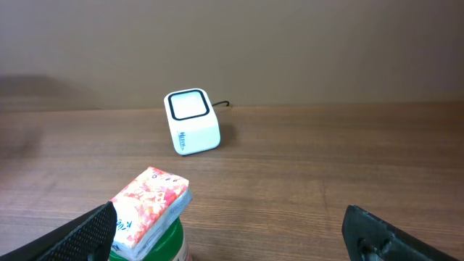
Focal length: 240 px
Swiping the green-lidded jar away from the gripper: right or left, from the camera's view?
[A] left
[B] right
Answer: [A]
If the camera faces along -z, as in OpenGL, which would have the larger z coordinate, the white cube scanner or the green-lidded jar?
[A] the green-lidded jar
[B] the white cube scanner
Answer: [A]
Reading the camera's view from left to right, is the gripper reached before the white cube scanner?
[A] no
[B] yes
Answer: [A]
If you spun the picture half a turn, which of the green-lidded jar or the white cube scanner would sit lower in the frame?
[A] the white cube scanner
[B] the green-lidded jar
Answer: [A]
